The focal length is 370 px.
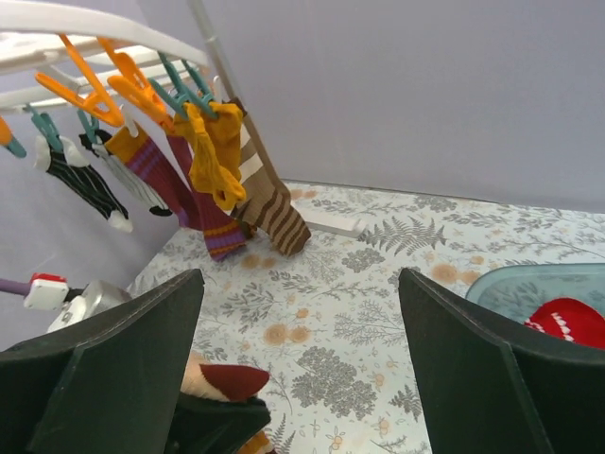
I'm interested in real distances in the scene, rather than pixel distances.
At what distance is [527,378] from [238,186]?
432 millimetres

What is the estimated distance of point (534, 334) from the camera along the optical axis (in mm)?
84

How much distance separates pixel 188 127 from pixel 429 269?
0.428 m

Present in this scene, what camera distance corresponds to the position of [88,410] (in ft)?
0.235

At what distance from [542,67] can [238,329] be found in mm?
601

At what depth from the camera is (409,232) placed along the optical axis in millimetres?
676

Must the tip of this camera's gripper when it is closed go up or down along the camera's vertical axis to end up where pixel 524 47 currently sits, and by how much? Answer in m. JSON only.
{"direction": "up", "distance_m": 0.272}

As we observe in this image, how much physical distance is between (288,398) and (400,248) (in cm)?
31.1

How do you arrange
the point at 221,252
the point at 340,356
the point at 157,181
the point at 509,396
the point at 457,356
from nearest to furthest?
1. the point at 509,396
2. the point at 457,356
3. the point at 340,356
4. the point at 157,181
5. the point at 221,252

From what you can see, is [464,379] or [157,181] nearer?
[464,379]

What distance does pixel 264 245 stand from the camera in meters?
0.757

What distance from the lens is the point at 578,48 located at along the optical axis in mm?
479

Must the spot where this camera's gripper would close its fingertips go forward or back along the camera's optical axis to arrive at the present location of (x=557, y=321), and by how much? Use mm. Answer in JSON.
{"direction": "forward", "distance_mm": 267}

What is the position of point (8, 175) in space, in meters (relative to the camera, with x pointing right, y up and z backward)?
(-0.488, 0.092, -0.607)

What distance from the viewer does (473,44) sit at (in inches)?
20.93

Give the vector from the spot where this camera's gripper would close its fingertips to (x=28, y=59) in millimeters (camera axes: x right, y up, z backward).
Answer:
(-198, 144, -118)

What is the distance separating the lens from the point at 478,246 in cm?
61.2

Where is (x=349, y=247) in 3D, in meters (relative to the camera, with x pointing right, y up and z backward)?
(0.086, -0.030, -0.689)

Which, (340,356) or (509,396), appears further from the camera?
(340,356)

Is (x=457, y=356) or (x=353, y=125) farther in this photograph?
(x=353, y=125)

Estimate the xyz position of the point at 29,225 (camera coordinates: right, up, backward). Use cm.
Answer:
(-47.9, 1.0, -64.4)

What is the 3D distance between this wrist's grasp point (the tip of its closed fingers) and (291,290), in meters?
0.511

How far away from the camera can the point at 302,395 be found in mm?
515

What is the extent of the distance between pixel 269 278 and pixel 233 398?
16.67 inches

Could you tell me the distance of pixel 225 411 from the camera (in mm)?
264

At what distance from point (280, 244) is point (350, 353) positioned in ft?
0.693

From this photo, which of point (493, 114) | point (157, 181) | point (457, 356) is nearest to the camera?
point (457, 356)
